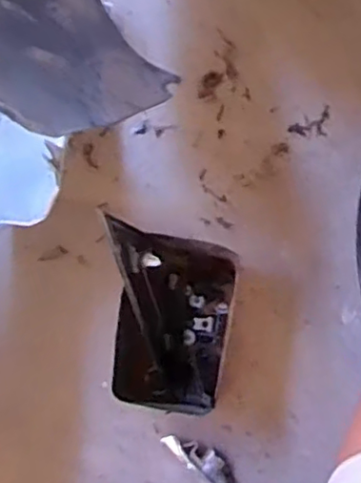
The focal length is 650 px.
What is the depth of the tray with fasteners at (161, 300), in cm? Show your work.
Opposite edges: (169, 235), (169, 411)
Actual span ~ 17.8 cm
Span in the image = 411 - 235 = 176 px
Distance = focal length * actual span / span in the image = 650 * 17.8 / 176 = 65.7 cm
